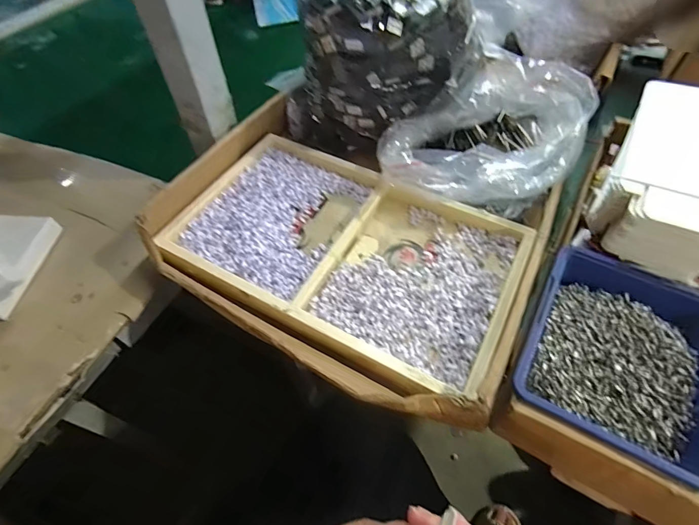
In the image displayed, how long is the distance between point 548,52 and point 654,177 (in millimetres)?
358

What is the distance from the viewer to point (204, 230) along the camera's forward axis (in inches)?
15.38

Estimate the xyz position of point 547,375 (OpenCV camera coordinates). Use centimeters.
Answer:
(14.3, 8.1, 27.8)

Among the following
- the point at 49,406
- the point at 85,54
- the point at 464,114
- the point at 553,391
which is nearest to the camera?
the point at 553,391

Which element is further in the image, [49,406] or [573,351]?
[49,406]

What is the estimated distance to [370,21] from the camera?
33.8 cm

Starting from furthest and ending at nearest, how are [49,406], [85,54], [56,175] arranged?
[85,54] > [56,175] > [49,406]

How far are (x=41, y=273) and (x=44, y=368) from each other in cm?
10.9

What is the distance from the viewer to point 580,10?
1.695 ft

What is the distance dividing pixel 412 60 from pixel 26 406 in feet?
1.490

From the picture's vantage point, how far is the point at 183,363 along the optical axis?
23.56 inches

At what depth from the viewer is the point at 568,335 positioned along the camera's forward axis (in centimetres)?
29.3

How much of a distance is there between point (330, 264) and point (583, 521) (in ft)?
2.922

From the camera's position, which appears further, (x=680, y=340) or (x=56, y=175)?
(x=56, y=175)

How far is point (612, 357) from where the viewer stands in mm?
289

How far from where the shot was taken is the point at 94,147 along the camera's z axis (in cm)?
71.2

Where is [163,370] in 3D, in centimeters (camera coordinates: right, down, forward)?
(-27.7, 16.0, 57.5)

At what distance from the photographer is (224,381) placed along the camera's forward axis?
0.656m

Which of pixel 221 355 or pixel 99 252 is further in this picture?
pixel 221 355

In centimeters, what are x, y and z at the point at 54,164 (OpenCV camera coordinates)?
(-38.8, -12.8, 50.8)

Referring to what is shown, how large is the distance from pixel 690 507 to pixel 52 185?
0.694 m

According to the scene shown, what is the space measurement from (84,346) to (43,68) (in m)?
0.810

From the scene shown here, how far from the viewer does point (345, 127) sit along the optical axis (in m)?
0.451
